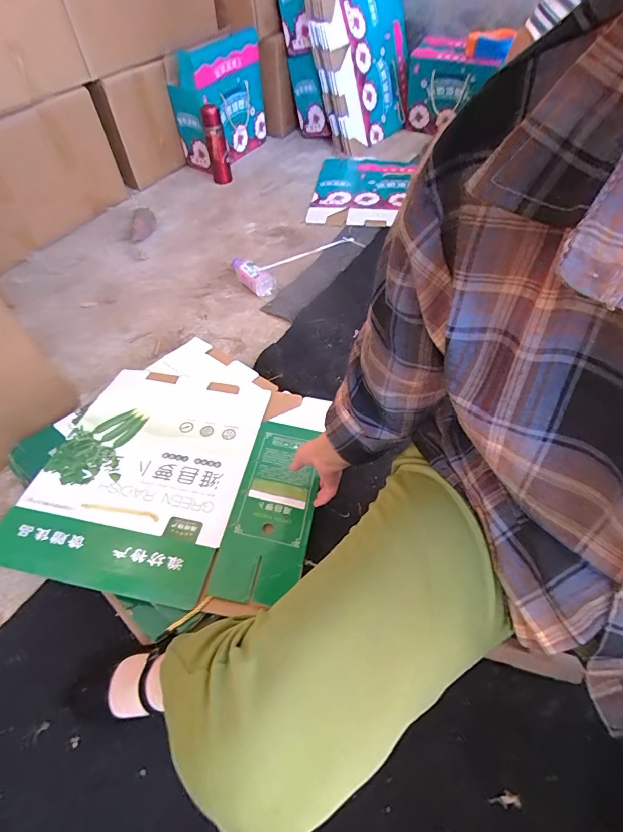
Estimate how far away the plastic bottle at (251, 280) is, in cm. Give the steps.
Edges: (232, 261), (274, 292)
True size ≈ 14.8 cm
Apparent size = √((274 - 232)² + (292 - 261)²) = 52 px
Focal length ≈ 400 px
Distance from the camera = focal length × true size / apparent size = 400 × 14.8 / 52 = 113.8 cm
